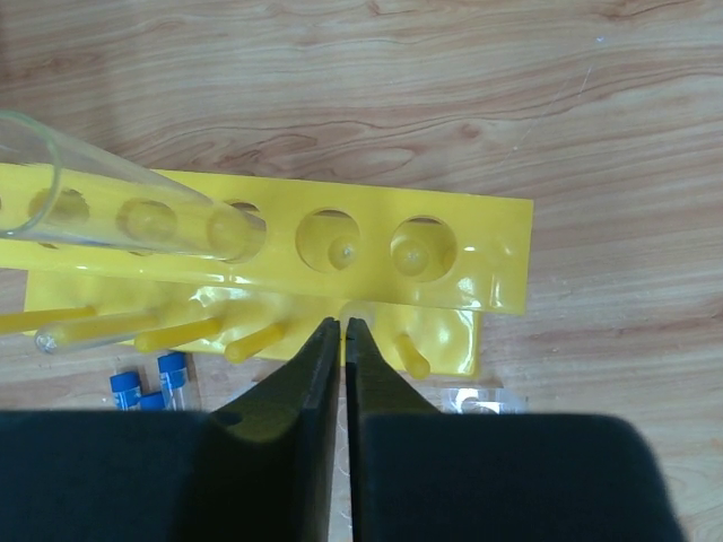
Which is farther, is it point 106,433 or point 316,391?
point 316,391

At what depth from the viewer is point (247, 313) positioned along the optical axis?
241 millimetres

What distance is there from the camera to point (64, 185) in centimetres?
9.0

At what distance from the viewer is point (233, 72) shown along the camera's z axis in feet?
0.848

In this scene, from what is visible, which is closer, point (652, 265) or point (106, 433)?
point (106, 433)

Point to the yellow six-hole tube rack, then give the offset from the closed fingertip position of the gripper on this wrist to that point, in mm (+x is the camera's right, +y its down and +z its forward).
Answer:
(465,242), offset (40, -28, 11)

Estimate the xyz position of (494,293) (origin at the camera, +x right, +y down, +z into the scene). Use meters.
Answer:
(0.044, 0.007, 0.160)

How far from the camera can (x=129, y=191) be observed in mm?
104

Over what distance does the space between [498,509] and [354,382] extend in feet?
0.214

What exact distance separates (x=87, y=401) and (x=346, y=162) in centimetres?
18.7

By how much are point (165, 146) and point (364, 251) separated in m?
0.156

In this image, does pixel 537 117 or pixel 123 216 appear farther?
pixel 537 117

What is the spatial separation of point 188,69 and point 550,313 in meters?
0.230

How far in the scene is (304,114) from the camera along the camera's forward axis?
256mm

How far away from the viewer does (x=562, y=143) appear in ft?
0.815

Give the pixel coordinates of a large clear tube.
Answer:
(105, 198)

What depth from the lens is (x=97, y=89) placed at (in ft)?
0.859

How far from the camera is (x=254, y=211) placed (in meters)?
0.165

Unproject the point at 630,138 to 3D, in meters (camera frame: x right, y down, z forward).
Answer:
(0.138, -0.068, 0.247)
